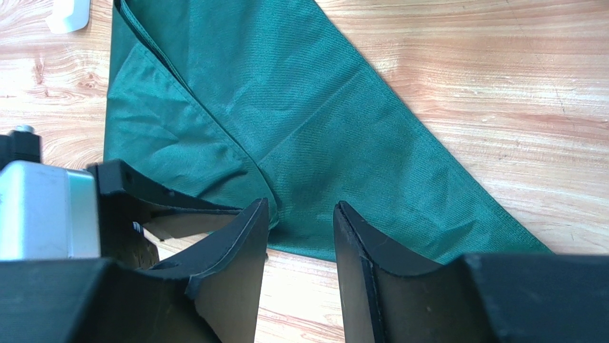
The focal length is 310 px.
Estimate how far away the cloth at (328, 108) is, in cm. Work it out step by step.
Actual size: about 20.3 cm
Endpoints: (325, 259), (330, 22)
Apparent size = sqrt((330 - 325)^2 + (259 - 22)^2) = 237 px
Depth = focal length * actual size / apparent size = 310 * 20.3 / 237 = 26.6 cm
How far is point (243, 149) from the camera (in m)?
0.29
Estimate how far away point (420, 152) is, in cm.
23.8
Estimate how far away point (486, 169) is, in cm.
22.5
